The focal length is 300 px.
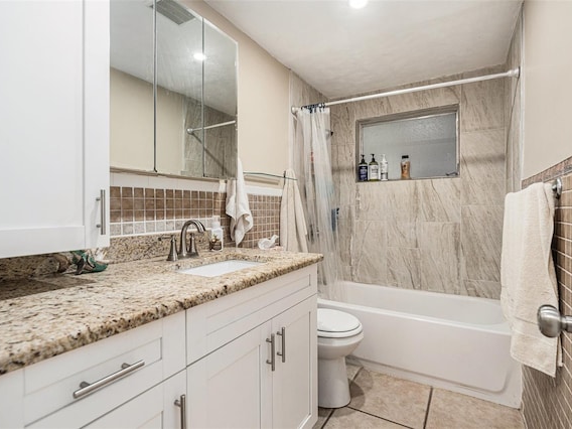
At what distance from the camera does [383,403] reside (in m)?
1.81

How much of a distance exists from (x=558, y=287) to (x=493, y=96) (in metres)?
2.03

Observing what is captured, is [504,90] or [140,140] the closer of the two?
[140,140]

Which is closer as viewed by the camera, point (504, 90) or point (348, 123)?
point (504, 90)

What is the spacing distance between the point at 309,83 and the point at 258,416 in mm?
2676

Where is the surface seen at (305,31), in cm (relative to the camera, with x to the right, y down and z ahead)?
(14, -125, 205)

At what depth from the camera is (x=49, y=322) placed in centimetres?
66

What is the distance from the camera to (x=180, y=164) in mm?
1590

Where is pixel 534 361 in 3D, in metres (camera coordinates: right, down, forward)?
(0.90, 0.53, 1.05)

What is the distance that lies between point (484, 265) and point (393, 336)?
1118mm

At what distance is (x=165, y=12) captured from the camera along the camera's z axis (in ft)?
4.92

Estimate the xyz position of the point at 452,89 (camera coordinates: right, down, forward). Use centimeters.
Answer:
(150, -112, 263)

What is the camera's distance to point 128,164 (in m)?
1.34

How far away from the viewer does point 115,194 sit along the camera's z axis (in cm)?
135

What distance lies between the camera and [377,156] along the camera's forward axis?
3087 millimetres

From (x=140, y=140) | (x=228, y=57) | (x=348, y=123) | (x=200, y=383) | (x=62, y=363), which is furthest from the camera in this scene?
(x=348, y=123)

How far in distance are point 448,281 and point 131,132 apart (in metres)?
2.67

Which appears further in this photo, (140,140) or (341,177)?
(341,177)

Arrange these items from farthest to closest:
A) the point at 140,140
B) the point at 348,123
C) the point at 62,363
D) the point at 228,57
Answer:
the point at 348,123 > the point at 228,57 > the point at 140,140 > the point at 62,363

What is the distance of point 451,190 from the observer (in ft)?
8.57

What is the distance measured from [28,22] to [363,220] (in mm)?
2718

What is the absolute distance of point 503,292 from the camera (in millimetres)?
1465

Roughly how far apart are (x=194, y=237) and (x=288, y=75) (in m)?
1.71
